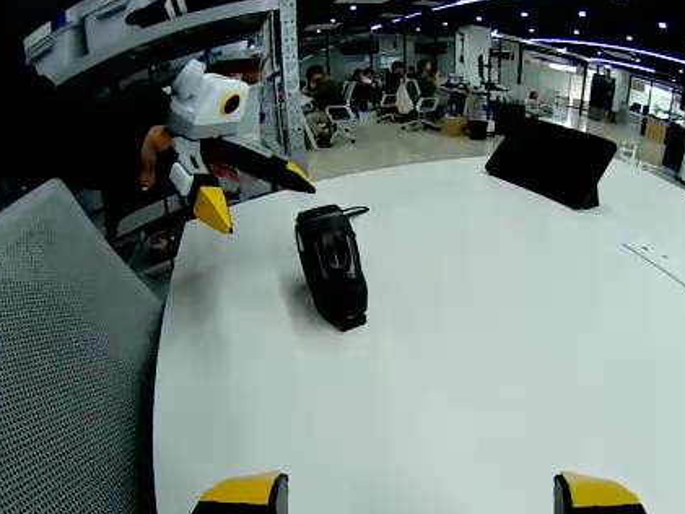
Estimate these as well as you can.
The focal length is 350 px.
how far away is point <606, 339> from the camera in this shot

Looks like 23.0 centimeters.

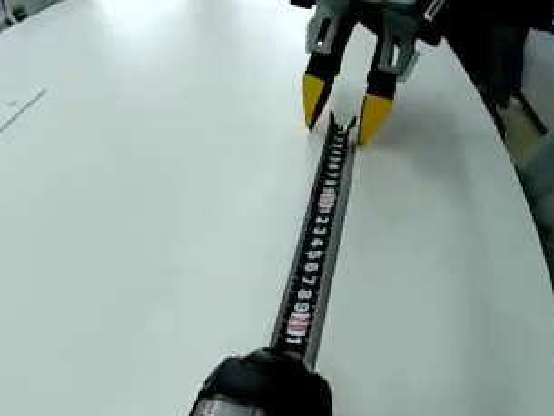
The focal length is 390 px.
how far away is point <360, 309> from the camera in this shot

Looks like 21.4 centimeters.

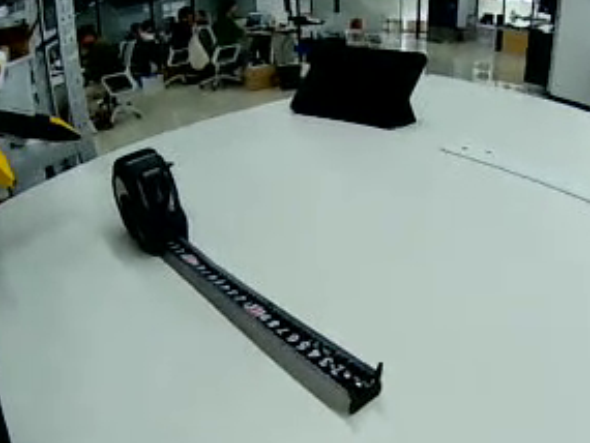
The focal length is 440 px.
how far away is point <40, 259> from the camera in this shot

Looks like 41.7 centimeters.

